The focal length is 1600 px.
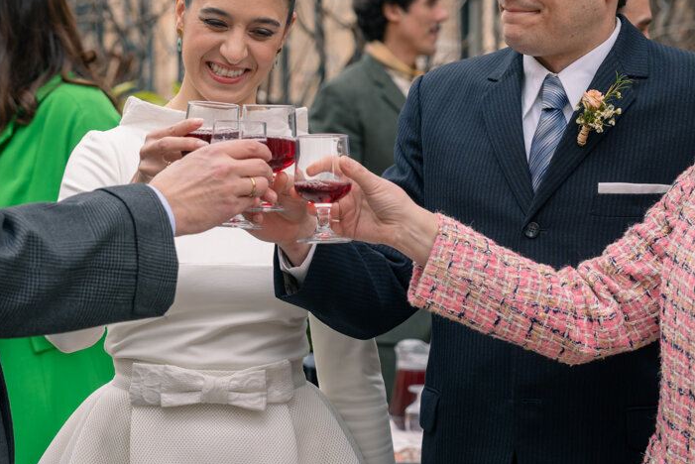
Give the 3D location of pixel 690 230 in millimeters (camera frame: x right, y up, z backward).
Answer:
(460, 2, -2149)

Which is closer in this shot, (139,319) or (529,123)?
(139,319)

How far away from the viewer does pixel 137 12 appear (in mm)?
8402

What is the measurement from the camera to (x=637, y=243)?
228 centimetres

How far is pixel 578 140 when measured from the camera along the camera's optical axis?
8.27 ft

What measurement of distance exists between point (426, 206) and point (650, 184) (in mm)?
397

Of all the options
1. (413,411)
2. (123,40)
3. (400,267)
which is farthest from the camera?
(123,40)

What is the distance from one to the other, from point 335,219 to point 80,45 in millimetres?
1862

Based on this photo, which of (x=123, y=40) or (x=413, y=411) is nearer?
(x=413, y=411)

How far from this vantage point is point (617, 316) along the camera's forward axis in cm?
223

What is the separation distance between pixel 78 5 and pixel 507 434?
5.99 meters

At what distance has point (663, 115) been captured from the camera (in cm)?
255

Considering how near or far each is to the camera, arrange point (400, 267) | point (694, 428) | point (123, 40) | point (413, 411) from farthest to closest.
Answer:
point (123, 40) → point (413, 411) → point (400, 267) → point (694, 428)

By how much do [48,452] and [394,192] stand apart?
2.38ft

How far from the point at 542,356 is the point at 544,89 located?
18.2 inches

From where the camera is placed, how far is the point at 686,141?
2.54 metres

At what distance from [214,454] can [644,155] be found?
0.82 metres

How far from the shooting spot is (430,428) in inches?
102

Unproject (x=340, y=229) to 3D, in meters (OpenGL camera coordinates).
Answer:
(-0.01, 0.00, -2.24)

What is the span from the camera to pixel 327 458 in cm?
242

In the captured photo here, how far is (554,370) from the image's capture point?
8.14 ft

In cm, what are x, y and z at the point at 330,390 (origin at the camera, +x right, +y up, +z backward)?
(-3, -26, -260)

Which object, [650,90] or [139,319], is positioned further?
[650,90]
